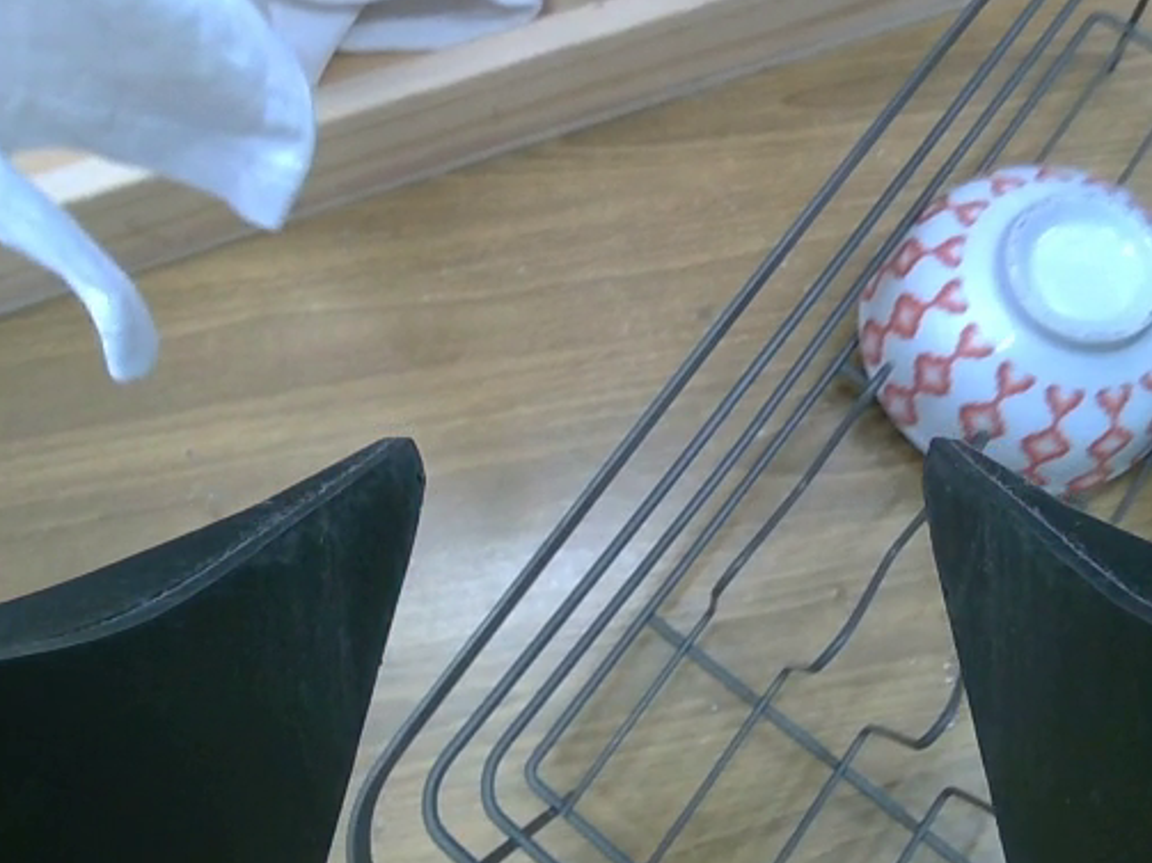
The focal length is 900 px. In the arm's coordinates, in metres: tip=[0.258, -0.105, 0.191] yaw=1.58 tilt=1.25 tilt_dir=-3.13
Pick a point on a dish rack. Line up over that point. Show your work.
Dish rack: at (711, 694)
Where the gripper would land: (686, 590)
Offset right in the image ≈ 0.009 m
Offset up in the image ≈ -0.034 m
Image right, in the arm's axes = (cos(yaw), sin(yaw)) = (cos(1.58), sin(1.58)) = (-0.009, 1.000)
Image up, in the arm's axes = (-sin(yaw), cos(yaw)) = (-1.000, -0.009)
Move = offset right × image right + offset up × image up = 0.009 × (-0.009, 1.000) + (-0.034) × (-1.000, -0.009) = (0.034, 0.009) m
Goal = tip + move = (0.258, -0.105) + (0.034, 0.009) = (0.292, -0.096) m
Length of the move = √(0.034² + 0.009²) = 0.035 m
Lined up before moving (within 0.02 m)? 0.035 ≥ 0.02, so no
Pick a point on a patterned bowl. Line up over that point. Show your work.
Patterned bowl: at (1031, 321)
Where the gripper would land: (686, 590)
Offset right in the image ≈ 0.103 m
Offset up in the image ≈ 0.068 m
Image right, in the arm's axes = (cos(yaw), sin(yaw)) = (cos(1.58), sin(1.58)) = (-0.009, 1.000)
Image up, in the arm's axes = (-sin(yaw), cos(yaw)) = (-1.000, -0.009)
Move = offset right × image right + offset up × image up = 0.103 × (-0.009, 1.000) + 0.068 × (-1.000, -0.009) = (-0.069, 0.102) m
Goal = tip + move = (0.258, -0.105) + (-0.069, 0.102) = (0.189, -0.003) m
Length of the move = √((-0.069)² + 0.102²) = 0.123 m
Lined up before moving (within 0.02 m)? 0.123 ≥ 0.02, so no
